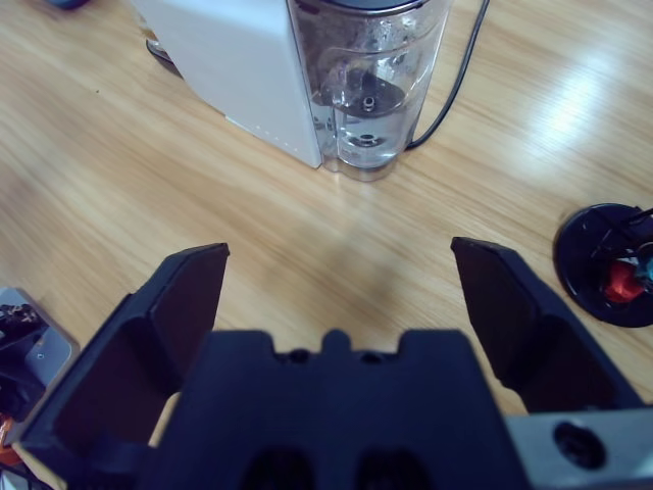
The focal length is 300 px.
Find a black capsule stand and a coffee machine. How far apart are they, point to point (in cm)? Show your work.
Black capsule stand: at (604, 234), depth ≈ 26.0 cm
Coffee machine: at (324, 79), depth ≈ 19.3 cm
Offset in the image plane ≈ 25.9 cm
Depth offset = 26.0 - 19.3 = 6.7 cm
Distance = sqrt(offset in the image plane^2 + depth offset^2) = sqrt(25.9^2 + 6.7^2) = 26.8 cm
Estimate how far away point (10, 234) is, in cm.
31.6
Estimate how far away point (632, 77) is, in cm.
31.3
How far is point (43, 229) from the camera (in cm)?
31.4
